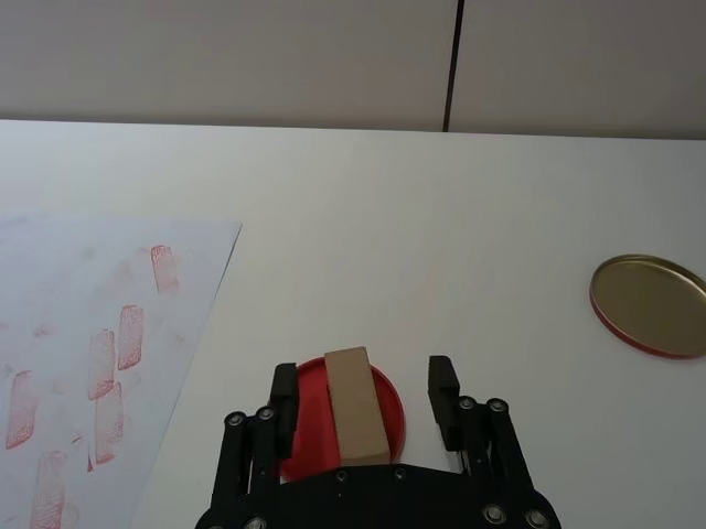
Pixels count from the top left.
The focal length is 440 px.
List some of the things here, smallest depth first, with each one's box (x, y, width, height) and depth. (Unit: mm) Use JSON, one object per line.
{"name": "wooden block", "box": [324, 347, 67, 119], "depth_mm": 163}
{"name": "red ink pad", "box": [281, 357, 124, 124], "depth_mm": 194}
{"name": "gold metal lid", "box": [590, 255, 116, 102], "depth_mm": 240}
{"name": "white paper sheet", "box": [0, 215, 239, 314], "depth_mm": 252}

